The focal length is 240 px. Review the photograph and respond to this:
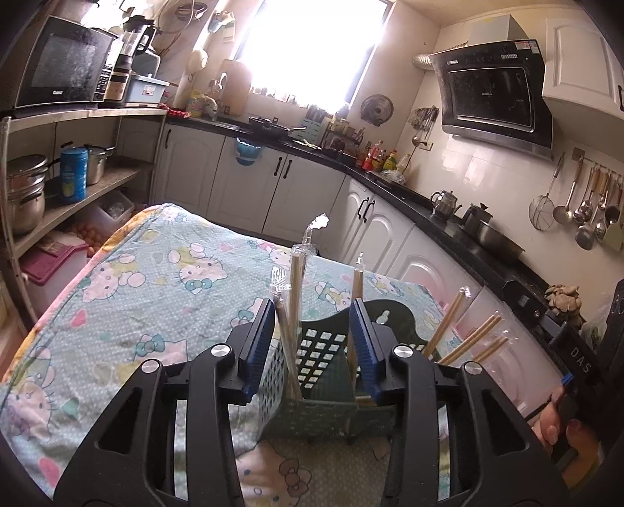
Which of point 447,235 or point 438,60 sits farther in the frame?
point 438,60

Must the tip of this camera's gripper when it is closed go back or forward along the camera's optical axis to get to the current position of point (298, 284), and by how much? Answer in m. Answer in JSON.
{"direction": "forward", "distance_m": 0.020}

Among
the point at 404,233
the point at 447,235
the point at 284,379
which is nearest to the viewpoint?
the point at 284,379

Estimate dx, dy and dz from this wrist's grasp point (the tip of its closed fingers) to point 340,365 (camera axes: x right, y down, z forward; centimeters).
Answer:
(2.8, 7.5, 7.8)

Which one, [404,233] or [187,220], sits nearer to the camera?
[187,220]

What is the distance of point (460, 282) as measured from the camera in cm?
59.7

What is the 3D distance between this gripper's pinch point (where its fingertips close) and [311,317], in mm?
273

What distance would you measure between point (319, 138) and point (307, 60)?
78.3 cm

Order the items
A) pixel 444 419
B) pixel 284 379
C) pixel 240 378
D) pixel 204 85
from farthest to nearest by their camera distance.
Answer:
pixel 204 85 → pixel 444 419 → pixel 284 379 → pixel 240 378

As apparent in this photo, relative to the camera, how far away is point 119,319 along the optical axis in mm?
228

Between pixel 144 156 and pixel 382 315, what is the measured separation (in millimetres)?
1655

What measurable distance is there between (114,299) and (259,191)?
134.3 cm

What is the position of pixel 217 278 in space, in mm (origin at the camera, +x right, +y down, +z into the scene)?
(-159, 50, 385)

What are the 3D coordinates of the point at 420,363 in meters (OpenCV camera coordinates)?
(0.037, 0.039, 0.069)

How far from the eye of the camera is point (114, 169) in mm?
942

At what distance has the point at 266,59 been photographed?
1.595 metres

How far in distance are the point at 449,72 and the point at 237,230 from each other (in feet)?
5.965

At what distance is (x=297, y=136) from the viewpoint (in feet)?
6.108

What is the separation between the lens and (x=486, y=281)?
1.635ft

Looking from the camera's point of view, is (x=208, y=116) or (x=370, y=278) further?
(x=208, y=116)

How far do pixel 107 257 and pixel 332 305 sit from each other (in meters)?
0.418

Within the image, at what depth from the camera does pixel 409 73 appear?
1.697 m

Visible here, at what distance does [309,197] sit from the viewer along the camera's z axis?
1.598 m

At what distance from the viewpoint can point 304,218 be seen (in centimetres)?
167.3

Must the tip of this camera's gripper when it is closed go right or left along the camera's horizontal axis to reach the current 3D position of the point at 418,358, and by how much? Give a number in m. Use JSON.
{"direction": "right", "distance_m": 0.038}

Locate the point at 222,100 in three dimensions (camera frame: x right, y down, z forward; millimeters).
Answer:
(-704, -1174, 1546)

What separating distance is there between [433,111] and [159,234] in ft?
6.796
